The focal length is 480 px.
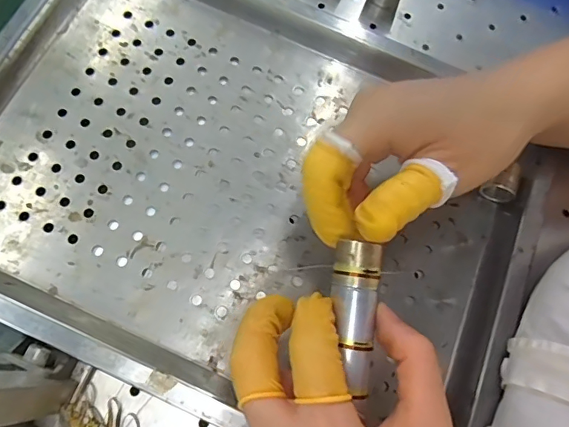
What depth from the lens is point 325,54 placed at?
1.057 feet

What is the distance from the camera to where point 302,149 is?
301 millimetres

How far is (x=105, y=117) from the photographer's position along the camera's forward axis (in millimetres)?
291

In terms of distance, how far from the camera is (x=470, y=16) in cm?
35.6

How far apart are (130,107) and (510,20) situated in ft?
0.930

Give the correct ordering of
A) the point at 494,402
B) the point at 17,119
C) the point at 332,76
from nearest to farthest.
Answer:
1. the point at 494,402
2. the point at 17,119
3. the point at 332,76

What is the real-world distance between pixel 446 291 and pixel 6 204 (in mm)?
262

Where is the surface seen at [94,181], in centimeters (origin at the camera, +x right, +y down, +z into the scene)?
(-11.4, -1.9, 27.8)

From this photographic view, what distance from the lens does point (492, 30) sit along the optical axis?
0.353m

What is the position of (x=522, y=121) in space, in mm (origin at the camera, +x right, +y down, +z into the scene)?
(108, -42, 222)

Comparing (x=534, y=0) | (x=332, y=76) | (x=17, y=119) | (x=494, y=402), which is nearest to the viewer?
(x=494, y=402)

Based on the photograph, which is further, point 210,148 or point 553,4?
point 553,4

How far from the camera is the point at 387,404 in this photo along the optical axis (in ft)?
0.655

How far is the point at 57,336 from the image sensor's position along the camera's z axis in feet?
0.771

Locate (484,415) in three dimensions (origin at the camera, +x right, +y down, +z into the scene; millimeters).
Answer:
(101, 103, 250)

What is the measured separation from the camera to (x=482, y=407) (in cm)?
25.2

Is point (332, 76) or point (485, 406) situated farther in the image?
point (332, 76)

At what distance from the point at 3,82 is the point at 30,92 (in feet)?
0.051

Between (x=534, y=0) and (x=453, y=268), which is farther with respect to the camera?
(x=534, y=0)

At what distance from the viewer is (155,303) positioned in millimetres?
261

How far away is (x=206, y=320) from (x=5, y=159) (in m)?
0.154

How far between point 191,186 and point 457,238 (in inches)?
6.52

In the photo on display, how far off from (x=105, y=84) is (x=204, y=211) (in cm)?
10.7
